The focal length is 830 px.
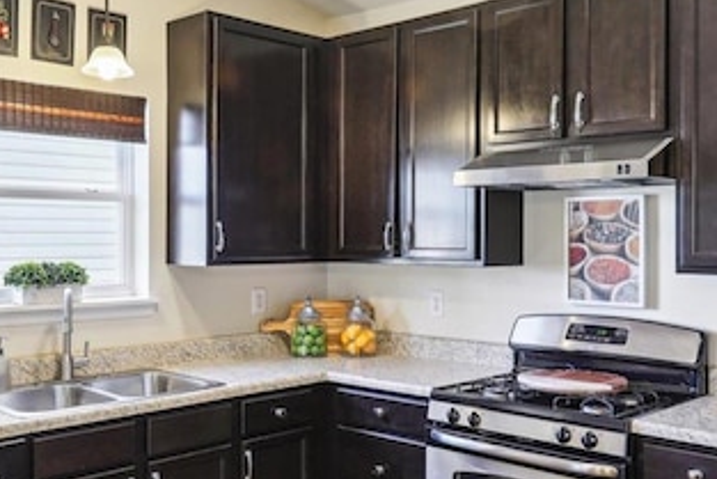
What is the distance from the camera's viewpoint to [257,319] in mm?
4051

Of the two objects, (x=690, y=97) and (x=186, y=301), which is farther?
(x=186, y=301)

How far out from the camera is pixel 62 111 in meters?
3.29

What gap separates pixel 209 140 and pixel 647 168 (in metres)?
1.74

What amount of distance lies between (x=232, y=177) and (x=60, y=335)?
96cm

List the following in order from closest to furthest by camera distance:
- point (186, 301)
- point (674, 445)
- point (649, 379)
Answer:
point (674, 445) → point (649, 379) → point (186, 301)

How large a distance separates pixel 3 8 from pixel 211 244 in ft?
4.01

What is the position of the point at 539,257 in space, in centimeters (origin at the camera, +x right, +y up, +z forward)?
(76, -8, 356)

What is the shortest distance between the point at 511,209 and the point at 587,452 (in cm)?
120

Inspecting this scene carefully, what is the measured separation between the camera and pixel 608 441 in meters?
2.62

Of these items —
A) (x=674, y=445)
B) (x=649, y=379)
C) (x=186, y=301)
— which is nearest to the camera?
(x=674, y=445)

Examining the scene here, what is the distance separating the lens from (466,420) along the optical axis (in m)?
2.96

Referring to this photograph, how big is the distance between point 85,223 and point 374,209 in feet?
4.13

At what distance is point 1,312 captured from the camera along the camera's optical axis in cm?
311

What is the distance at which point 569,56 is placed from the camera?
3137mm

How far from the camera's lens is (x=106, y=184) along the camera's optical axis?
11.6ft

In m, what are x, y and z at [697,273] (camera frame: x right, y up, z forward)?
(1.15, -0.12, 2.89)

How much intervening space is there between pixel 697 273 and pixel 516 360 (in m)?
0.91

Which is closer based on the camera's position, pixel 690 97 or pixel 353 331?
pixel 690 97

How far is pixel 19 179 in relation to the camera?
3242 mm

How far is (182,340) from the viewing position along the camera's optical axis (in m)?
3.72

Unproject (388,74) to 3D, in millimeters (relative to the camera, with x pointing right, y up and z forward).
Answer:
(129, 736, 3721)

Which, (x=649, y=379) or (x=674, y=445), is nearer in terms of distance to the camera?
(x=674, y=445)
